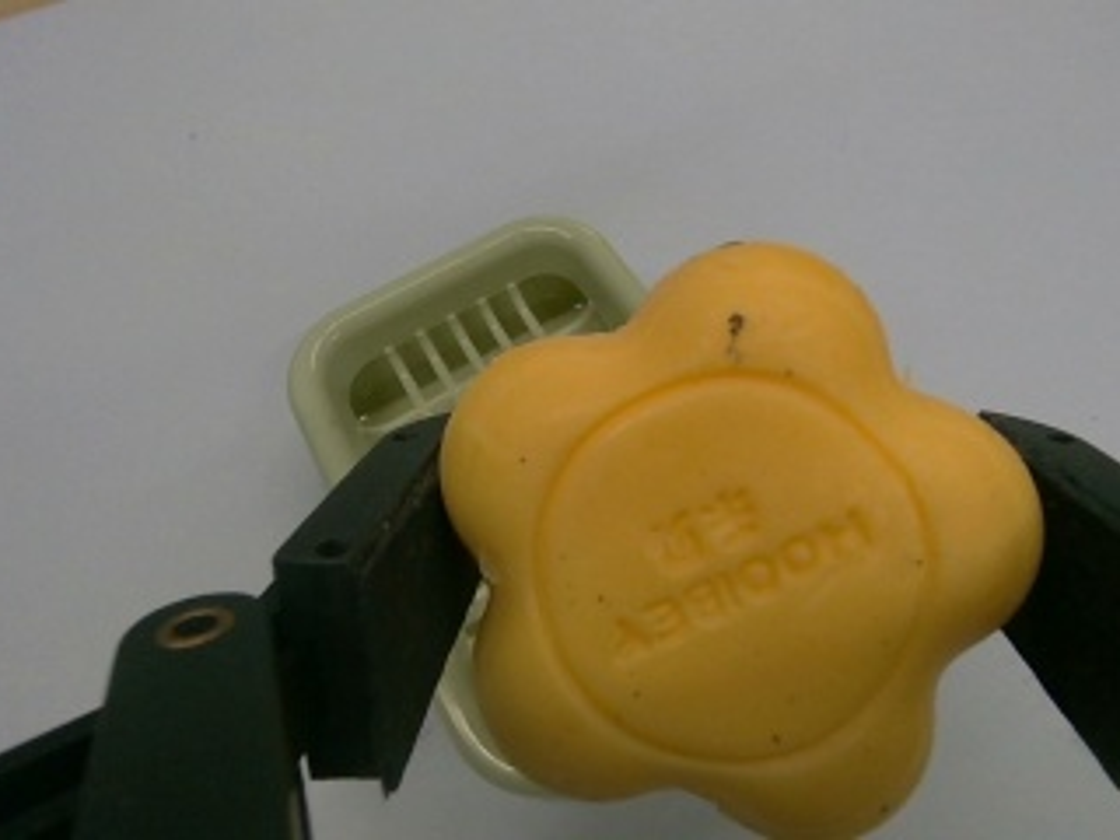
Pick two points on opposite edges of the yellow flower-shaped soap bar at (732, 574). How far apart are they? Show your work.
Actual size ≈ 5.6 cm
Opposite edges: (517, 350), (919, 770)
Size in the image = √((919 - 517)² + (770 - 350)²) = 581 px
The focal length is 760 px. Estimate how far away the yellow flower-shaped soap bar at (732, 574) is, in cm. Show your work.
Depth = focal length × actual size / size in the image = 760 × 5.6 / 581 = 7.3 cm
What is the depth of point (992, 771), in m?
0.167
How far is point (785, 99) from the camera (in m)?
0.252
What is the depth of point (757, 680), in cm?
6.9
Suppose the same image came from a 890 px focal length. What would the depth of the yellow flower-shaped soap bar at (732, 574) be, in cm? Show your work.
Depth = focal length × actual size / size in the image = 890 × 5.6 / 581 = 8.6 cm
